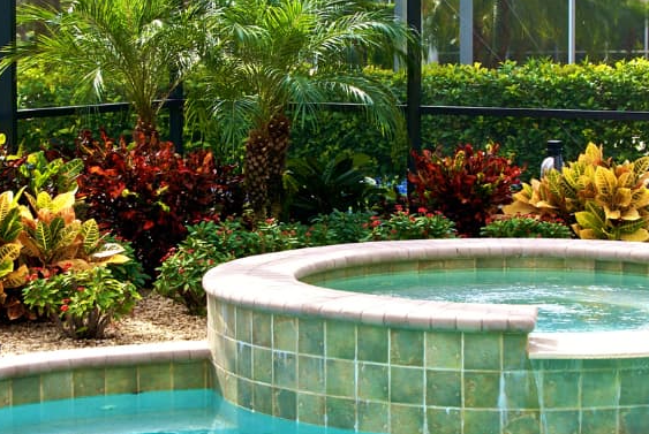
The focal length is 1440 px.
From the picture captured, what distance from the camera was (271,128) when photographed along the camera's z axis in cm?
1059

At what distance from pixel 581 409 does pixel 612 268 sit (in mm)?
2728

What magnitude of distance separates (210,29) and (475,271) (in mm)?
2647

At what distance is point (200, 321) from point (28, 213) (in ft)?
3.99

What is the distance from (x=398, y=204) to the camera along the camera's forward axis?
1104 cm

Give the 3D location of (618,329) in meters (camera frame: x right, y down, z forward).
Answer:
(1.59, 0.61, 7.73)

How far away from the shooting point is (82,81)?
10.3m

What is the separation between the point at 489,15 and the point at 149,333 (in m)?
13.0

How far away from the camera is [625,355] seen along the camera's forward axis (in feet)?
21.9

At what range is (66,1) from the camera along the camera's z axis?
10589 mm

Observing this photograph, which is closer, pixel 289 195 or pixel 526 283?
pixel 526 283

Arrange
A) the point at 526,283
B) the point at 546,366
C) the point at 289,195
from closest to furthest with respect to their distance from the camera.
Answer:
the point at 546,366, the point at 526,283, the point at 289,195

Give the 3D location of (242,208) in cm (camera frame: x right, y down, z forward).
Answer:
(-60, -6, 1050)

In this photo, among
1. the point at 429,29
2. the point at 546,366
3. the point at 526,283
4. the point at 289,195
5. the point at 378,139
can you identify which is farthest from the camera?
the point at 429,29

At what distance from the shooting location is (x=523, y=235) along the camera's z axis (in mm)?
10214

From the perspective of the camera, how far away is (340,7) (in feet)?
34.7

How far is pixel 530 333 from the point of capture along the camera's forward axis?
7.16 m

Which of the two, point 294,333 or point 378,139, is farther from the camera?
point 378,139

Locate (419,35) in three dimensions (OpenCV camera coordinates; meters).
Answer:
(0.74, -1.43, 11.28)

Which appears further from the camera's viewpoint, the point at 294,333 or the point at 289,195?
the point at 289,195

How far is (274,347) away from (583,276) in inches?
112

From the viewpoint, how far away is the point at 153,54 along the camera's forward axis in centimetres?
1056

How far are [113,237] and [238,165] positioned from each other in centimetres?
192
